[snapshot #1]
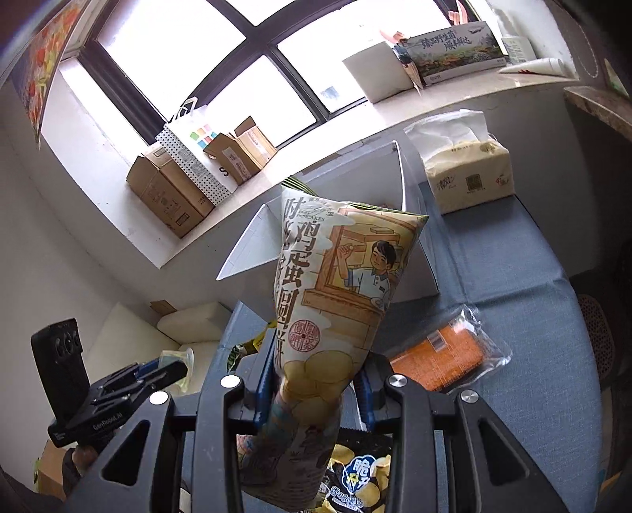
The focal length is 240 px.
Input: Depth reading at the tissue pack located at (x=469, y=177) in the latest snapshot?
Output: about 26.4cm
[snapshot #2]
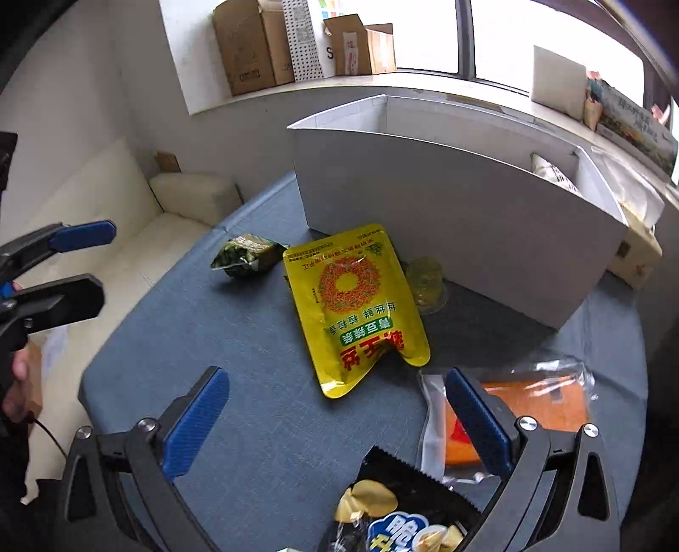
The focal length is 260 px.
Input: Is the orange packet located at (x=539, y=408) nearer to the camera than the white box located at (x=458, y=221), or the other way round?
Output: the orange packet
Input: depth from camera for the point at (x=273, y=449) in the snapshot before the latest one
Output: about 8.0cm
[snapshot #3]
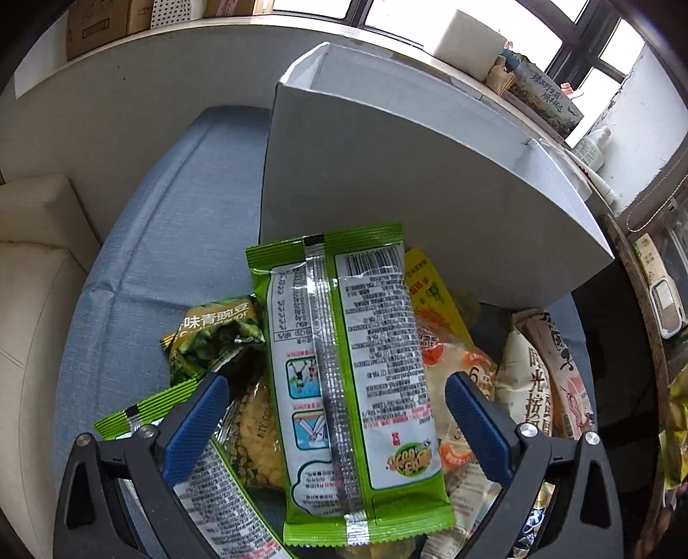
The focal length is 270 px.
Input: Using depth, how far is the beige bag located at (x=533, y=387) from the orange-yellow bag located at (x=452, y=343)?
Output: about 6.2cm
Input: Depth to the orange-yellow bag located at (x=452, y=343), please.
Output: about 12.9cm
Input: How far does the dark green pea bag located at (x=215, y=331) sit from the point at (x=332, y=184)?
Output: about 8.9cm
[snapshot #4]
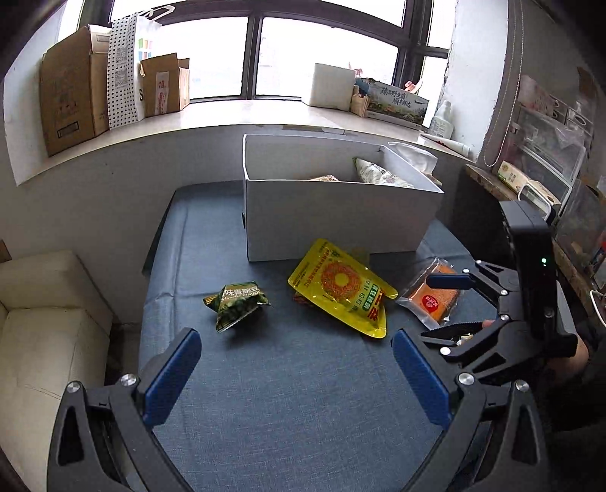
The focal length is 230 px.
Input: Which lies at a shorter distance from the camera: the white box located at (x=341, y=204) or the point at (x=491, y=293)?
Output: the point at (x=491, y=293)
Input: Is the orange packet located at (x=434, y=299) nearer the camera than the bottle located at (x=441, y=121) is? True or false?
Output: true
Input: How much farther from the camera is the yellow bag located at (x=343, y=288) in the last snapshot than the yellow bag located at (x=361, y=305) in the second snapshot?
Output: 8.3cm
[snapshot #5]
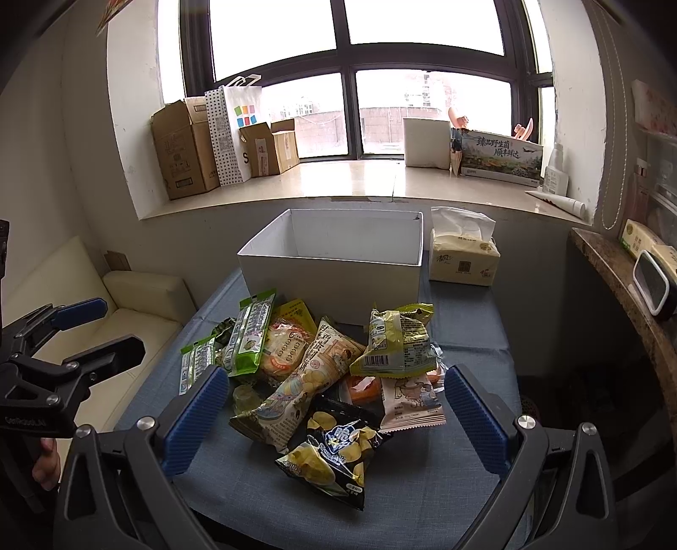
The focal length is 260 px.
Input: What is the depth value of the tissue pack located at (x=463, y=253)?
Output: about 42.9cm
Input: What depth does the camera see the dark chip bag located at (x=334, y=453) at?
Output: about 23.6cm
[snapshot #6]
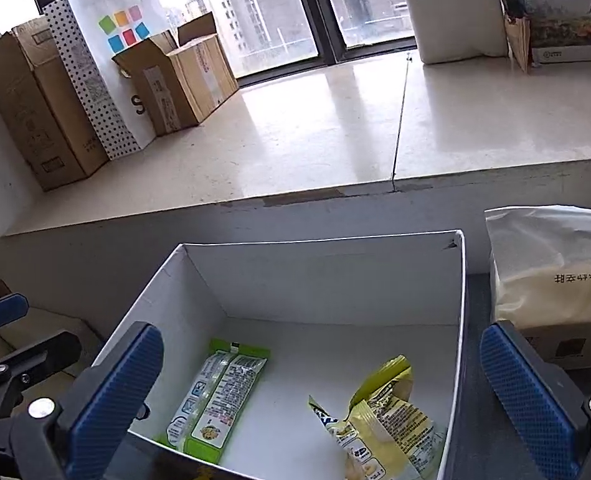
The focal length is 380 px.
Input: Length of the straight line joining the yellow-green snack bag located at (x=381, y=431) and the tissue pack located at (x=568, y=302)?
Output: about 16.7cm
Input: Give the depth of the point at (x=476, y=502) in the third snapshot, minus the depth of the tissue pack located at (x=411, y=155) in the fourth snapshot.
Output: -33.9cm
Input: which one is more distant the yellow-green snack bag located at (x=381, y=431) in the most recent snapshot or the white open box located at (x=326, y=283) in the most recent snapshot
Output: the white open box
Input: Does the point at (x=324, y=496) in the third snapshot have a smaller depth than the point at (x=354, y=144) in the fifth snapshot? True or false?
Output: true
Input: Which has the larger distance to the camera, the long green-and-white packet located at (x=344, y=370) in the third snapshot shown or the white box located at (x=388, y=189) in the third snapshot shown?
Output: the white box
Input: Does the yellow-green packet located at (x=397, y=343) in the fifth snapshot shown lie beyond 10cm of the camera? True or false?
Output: true
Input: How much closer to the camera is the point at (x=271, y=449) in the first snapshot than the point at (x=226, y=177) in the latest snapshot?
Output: 40.0cm
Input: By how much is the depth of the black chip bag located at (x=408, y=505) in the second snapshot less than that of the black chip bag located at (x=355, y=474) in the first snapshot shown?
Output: 5.5cm
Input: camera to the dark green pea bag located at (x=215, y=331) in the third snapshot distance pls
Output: about 10.9cm
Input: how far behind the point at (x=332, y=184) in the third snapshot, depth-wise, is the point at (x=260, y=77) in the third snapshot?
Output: about 12.1cm
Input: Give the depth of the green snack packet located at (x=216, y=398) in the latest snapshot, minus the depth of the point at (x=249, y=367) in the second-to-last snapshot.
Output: 4.7cm
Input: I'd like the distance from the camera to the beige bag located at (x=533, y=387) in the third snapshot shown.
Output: about 11.7cm
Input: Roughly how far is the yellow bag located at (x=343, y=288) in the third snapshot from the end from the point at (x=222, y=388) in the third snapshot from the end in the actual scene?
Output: about 16.7cm
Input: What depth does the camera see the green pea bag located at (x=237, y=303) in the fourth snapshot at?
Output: about 22.4cm
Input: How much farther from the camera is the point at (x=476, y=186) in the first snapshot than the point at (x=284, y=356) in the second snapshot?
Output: 7.8cm
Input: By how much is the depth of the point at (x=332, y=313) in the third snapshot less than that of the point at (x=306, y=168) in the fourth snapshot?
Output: 32.0cm
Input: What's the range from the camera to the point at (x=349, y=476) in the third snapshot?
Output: about 8.8cm
